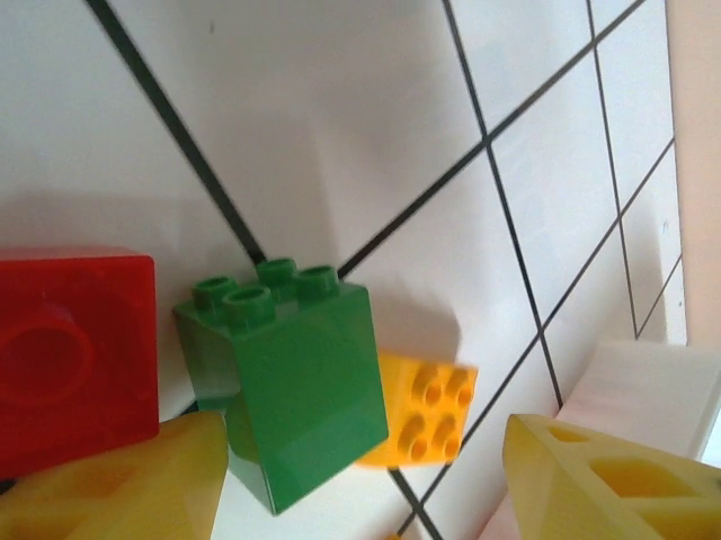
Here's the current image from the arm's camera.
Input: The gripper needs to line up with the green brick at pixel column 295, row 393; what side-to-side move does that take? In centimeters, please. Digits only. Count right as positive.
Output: -1.4
